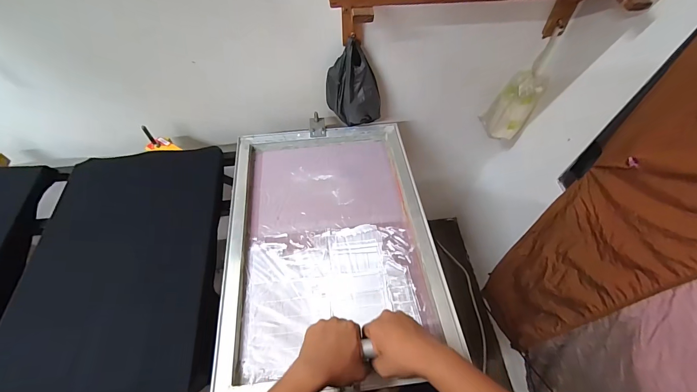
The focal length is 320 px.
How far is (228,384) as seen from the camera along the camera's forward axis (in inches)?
21.97

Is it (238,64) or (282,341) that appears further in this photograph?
(238,64)

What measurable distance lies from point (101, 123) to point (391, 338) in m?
1.250

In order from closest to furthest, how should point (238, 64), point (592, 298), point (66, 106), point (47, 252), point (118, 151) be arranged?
point (47, 252), point (592, 298), point (238, 64), point (66, 106), point (118, 151)

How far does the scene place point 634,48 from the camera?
0.688 meters

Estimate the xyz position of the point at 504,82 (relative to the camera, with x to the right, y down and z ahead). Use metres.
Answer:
(0.498, -0.362, 1.013)

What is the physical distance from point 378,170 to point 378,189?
0.200 feet

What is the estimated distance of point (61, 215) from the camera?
78.5 cm

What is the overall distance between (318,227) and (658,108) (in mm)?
750

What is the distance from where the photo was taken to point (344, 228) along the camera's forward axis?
76.4 centimetres

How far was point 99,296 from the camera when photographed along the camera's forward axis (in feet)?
2.341

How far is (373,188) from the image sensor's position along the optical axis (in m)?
0.831

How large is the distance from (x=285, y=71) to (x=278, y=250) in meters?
0.550

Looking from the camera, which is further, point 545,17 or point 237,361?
point 545,17

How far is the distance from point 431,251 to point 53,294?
84.7cm

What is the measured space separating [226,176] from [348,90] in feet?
1.389

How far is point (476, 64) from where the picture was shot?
1018mm

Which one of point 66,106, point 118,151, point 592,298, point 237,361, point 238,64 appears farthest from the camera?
point 118,151

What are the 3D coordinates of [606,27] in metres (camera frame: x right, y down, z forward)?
(0.609, -0.396, 0.746)

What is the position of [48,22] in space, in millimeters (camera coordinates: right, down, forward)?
(-845, -489, 892)

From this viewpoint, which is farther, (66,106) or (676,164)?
(66,106)

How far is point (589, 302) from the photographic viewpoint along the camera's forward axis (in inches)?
32.22

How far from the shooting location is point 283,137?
36.02 inches
